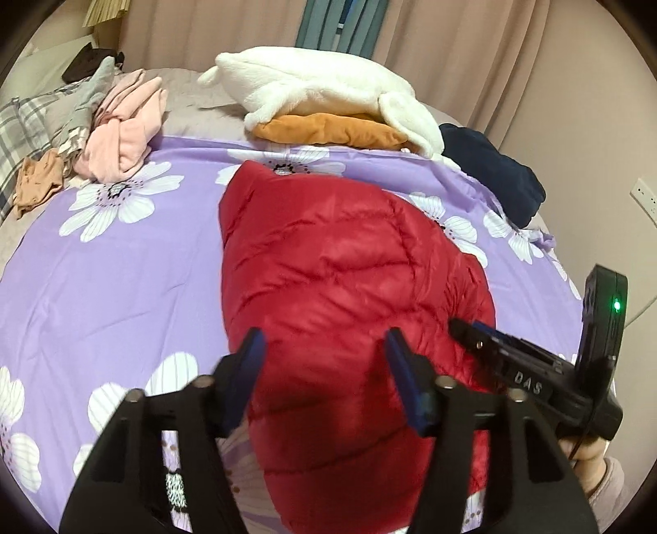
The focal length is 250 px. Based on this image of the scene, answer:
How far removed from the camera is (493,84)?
2.881 ft

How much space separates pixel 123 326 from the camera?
19.4cm

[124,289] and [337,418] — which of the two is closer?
[337,418]

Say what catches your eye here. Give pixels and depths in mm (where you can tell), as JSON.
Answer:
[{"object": "orange garment", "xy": [329, 130], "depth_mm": 422}, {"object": "navy garment", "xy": [497, 181], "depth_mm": 483}, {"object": "white fleece", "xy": [329, 82], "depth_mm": 390}, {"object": "purple flowered bedsheet", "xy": [103, 288]}]

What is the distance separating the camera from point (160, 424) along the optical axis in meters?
0.056

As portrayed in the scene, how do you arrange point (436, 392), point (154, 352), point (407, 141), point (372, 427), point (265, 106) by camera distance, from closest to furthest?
1. point (436, 392)
2. point (372, 427)
3. point (154, 352)
4. point (265, 106)
5. point (407, 141)

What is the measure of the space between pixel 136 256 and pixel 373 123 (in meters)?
0.472

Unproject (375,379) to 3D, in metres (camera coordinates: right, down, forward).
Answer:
(0.025, 0.059, 0.122)

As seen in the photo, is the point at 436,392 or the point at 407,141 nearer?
the point at 436,392

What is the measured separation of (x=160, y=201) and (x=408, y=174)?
465 millimetres

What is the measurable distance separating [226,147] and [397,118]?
14.19 inches

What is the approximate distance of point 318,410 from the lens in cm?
11.5

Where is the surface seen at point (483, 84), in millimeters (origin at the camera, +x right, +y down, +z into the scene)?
(821, -979, 875)

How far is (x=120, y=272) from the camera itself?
9.15 inches

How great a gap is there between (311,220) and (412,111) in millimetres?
495

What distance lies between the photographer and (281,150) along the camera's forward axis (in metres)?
0.435

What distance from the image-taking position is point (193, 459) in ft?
0.135

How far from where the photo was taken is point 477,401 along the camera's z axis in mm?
58
